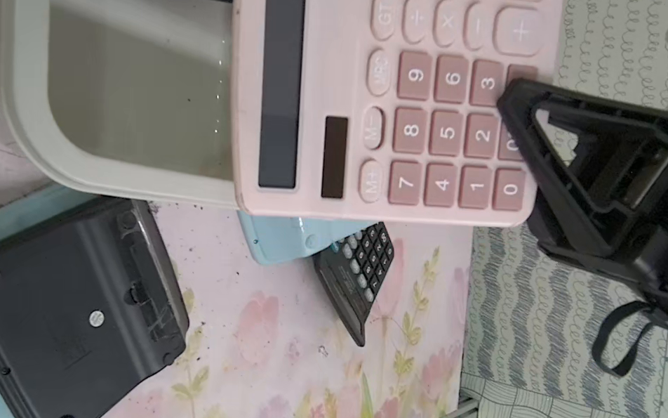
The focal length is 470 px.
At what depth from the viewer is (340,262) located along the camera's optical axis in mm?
493

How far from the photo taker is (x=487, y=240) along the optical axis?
0.864 meters

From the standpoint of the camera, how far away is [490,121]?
0.745 ft

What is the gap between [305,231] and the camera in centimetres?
41.8

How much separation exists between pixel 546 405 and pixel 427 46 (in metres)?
0.728

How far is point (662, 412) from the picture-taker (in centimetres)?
66.9

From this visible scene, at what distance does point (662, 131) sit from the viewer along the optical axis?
0.224m

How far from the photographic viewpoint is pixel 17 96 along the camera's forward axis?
6.50 inches

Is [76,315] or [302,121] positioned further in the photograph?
[76,315]

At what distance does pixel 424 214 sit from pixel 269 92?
86 mm

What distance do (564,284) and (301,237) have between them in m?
0.538

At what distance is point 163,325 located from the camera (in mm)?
313

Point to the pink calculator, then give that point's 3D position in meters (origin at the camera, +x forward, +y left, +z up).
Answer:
(389,60), at (0.215, -0.023, 0.058)

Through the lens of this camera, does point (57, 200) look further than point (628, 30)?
No

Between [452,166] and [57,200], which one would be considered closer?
[452,166]

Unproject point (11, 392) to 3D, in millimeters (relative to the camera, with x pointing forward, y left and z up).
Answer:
(237, 177, -94)

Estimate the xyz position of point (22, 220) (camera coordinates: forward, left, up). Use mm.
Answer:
(270, 186, -7)

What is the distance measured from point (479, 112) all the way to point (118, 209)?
0.706 feet
